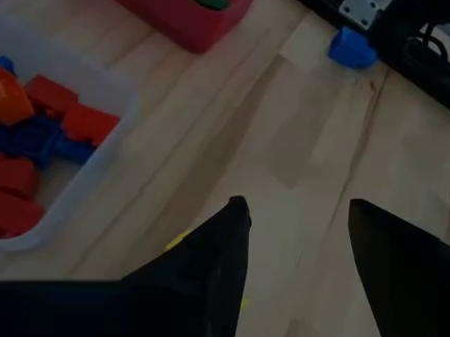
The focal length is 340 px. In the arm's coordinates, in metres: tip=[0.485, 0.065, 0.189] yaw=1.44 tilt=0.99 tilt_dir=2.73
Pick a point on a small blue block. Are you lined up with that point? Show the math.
Small blue block: pixel (352, 54)
Going straight down, the gripper lands at: (192, 307)
Offset right in the picture: about 0.157 m
Offset up in the picture: about 0.305 m
Picture right, in the arm's axes = (cos(yaw), sin(yaw)) = (cos(1.44), sin(1.44)) = (0.130, 0.991)
Picture up, in the arm's axes = (-sin(yaw), cos(yaw)) = (-0.991, 0.130)
Move = offset right * picture right + offset up * picture up = 0.157 * (0.130, 0.991) + 0.305 * (-0.991, 0.130) = (-0.282, 0.195) m
New position = tip + move = (0.485, 0.065) + (-0.282, 0.195) = (0.203, 0.260) m
Length of the move = sqrt((-0.282)^2 + 0.195^2) = 0.343 m
Lined up (within 0.02 m)? 0.343 >= 0.02, so no
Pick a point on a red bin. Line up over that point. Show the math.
Red bin: pixel (195, 25)
Going straight down, the gripper lands at: (192, 307)
Offset right in the picture: about -0.041 m
Offset up in the picture: about 0.242 m
Picture right, in the arm's axes = (cos(yaw), sin(yaw)) = (cos(1.44), sin(1.44)) = (0.130, 0.991)
Picture up, in the arm's axes = (-sin(yaw), cos(yaw)) = (-0.991, 0.130)
Move = offset right * picture right + offset up * picture up = -0.041 * (0.130, 0.991) + 0.242 * (-0.991, 0.130) = (-0.245, -0.009) m
New position = tip + move = (0.485, 0.065) + (-0.245, -0.009) = (0.240, 0.056) m
Length of the move = sqrt((-0.245)^2 + (-0.009)^2) = 0.245 m
Lined up before moving (within 0.02 m)? 0.245 >= 0.02, so no
